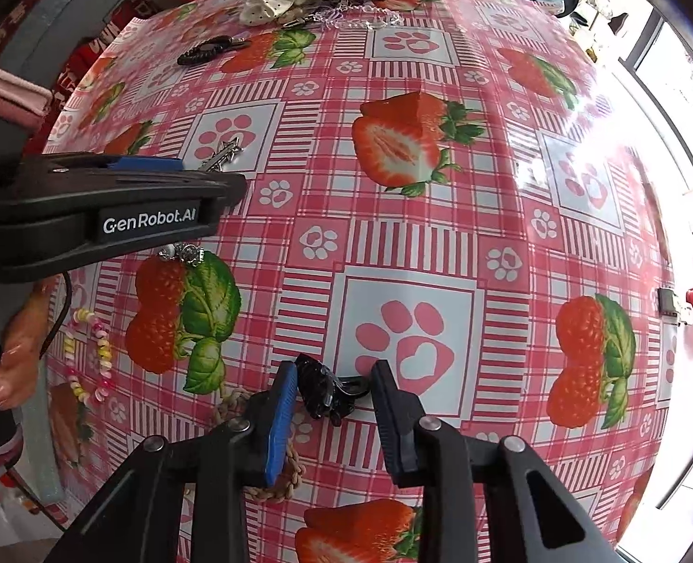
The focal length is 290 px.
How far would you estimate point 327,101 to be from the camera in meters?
0.17

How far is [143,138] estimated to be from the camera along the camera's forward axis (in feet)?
0.60

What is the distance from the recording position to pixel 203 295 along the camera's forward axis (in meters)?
0.15

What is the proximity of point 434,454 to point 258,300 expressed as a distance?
0.11 metres

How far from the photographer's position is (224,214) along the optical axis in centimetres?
15.6

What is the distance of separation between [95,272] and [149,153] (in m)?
0.10

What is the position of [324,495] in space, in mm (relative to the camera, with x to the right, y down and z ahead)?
(-10, 108, 117)

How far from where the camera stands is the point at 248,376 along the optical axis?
0.440 feet

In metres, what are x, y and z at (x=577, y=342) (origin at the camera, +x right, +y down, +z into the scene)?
(0.130, 0.032, 0.121)

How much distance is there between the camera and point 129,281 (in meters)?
0.15

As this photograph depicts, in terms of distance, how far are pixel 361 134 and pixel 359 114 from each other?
0.063 ft

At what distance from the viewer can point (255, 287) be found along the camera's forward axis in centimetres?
14.4

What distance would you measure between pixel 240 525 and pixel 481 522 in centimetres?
14.3

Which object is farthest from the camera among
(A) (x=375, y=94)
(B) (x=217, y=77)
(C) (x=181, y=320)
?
(B) (x=217, y=77)

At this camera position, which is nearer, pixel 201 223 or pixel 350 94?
pixel 201 223

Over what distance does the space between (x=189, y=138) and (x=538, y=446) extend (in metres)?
0.30

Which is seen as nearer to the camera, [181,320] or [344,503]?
[344,503]

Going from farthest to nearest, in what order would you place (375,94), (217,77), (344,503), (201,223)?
(217,77) → (375,94) → (344,503) → (201,223)

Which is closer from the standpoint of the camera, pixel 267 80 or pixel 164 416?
pixel 164 416

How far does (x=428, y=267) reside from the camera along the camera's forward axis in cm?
13.7

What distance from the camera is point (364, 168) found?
0.505ft

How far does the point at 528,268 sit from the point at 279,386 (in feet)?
0.44

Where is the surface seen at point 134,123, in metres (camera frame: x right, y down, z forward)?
(-0.202, -0.159, 0.193)
